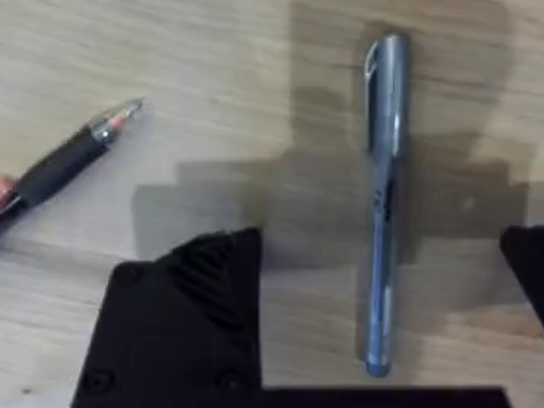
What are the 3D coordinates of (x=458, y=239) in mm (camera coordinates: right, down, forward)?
(74, 14, 214)

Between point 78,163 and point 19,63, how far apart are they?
37 mm

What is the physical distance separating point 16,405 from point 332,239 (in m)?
0.157

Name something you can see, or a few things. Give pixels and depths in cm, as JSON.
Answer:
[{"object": "slim silver-grey pen", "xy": [382, 196], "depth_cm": 19.7}]

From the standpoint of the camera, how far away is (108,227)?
0.655 ft

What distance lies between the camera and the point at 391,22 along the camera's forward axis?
177mm

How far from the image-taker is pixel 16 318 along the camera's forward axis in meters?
0.213

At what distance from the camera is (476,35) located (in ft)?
0.594

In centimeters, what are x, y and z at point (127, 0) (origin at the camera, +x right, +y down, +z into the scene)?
(-4.6, -6.4, 16.8)

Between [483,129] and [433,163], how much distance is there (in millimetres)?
21

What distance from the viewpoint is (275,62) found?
179 millimetres

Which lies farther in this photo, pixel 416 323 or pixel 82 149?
pixel 416 323

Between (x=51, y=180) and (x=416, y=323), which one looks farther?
(x=416, y=323)

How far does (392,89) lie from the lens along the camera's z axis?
0.176 metres

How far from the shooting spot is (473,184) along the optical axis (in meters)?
0.204

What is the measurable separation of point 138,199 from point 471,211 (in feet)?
0.420

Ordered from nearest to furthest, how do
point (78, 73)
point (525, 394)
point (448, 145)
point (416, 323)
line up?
point (78, 73) < point (448, 145) < point (416, 323) < point (525, 394)

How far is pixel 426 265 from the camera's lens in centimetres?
21.8
